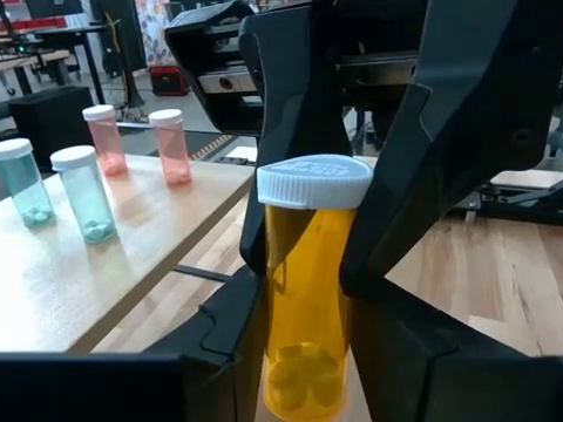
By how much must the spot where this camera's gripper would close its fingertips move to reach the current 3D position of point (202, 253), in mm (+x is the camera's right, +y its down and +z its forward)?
(-113, 36, 389)

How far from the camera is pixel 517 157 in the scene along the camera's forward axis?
10.6cm

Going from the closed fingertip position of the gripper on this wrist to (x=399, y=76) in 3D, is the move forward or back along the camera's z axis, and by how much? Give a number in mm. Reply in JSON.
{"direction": "forward", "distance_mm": 21}

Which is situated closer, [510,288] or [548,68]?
[548,68]

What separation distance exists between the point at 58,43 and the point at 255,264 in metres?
4.031

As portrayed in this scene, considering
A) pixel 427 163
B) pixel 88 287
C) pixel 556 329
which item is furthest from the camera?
pixel 556 329

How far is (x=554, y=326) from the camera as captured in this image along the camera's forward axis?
14.03 inches

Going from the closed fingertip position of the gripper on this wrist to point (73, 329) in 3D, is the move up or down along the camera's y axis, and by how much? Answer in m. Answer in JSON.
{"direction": "down", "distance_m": 0.039}

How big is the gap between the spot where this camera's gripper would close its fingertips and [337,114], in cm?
5.9

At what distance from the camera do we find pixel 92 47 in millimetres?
3653

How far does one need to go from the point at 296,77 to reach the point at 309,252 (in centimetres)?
6.0

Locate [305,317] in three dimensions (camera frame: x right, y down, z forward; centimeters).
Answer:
(0.6, 2.5, 8.9)

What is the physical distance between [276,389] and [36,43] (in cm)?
395.5

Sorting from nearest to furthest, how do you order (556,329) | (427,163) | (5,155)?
1. (427,163)
2. (5,155)
3. (556,329)

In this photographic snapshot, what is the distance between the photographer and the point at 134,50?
399.2 cm

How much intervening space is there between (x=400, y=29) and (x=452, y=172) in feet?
0.203

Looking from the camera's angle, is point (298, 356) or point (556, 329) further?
point (556, 329)

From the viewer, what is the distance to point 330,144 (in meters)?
0.129

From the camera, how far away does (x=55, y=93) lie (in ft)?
9.429

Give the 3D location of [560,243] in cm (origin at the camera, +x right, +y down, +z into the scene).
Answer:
(34.5, 4.0, 47.0)

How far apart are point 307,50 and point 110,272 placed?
0.176 meters

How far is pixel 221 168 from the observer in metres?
0.358

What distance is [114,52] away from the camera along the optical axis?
374.2 centimetres

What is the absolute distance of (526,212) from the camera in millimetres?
509

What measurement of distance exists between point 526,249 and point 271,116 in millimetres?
466

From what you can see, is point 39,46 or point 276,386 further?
point 39,46

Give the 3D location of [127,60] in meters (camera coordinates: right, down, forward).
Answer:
(-1.527, -1.492, 3.730)
